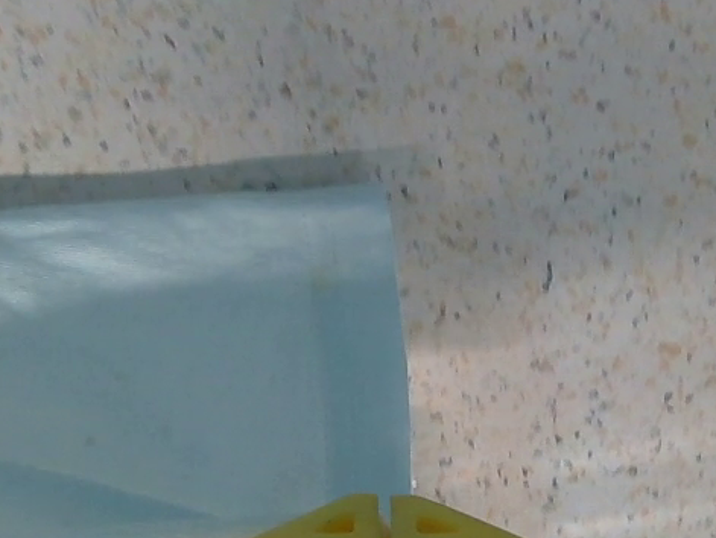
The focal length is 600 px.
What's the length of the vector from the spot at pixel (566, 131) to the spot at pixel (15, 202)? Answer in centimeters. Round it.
Approx. 14 cm.

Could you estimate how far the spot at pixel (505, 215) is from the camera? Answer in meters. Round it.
Approx. 0.16 m.

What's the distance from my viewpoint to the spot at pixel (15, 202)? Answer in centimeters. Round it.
Approx. 15 cm.

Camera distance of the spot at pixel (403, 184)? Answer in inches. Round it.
Approx. 6 in.

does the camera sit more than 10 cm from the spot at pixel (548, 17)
Yes.

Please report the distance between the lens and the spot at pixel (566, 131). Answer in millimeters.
Approx. 164 mm.

